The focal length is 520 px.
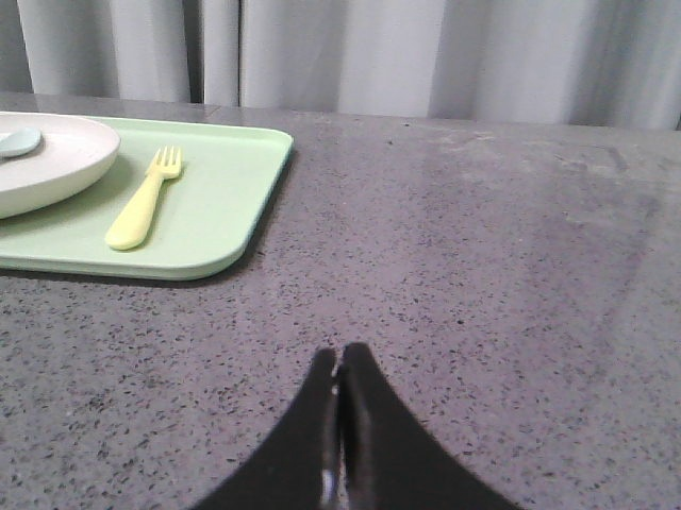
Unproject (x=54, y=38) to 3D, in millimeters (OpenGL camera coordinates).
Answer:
(-351, 249, -637)

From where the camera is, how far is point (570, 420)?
0.667 ft

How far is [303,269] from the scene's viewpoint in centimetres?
29.7

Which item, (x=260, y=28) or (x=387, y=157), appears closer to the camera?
(x=387, y=157)

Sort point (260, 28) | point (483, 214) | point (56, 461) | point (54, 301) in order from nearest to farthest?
point (56, 461) < point (54, 301) < point (483, 214) < point (260, 28)

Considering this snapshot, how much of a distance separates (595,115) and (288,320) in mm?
517

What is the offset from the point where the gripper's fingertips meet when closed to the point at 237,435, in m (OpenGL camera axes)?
(-0.039, -0.038, -0.074)

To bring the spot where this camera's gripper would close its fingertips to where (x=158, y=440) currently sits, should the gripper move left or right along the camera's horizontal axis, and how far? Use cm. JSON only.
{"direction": "left", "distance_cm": 6.7}

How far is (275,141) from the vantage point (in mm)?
491

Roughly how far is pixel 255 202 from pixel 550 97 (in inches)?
15.88

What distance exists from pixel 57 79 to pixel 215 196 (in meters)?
0.42

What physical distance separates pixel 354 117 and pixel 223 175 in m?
0.24

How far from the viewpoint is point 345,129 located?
0.56m

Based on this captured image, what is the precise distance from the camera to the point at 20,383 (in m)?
0.21

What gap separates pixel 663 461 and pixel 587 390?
3.8cm

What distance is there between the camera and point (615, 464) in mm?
186

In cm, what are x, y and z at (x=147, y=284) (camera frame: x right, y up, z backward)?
(-10.5, -2.1, -27.9)

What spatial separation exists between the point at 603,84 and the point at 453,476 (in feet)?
2.09

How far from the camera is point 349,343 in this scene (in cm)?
23.9

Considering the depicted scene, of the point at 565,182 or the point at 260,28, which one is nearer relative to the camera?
the point at 565,182

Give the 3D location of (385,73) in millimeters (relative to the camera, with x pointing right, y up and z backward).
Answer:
(48, 197, -604)

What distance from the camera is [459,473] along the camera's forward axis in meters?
0.07

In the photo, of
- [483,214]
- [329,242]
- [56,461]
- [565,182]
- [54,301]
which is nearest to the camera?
[56,461]

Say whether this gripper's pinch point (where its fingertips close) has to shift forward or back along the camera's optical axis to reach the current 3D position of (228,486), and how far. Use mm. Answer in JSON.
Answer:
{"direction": "back", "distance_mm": 50}

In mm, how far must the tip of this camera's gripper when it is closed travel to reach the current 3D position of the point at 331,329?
131

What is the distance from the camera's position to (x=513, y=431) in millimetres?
197

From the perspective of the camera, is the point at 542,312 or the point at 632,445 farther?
the point at 542,312
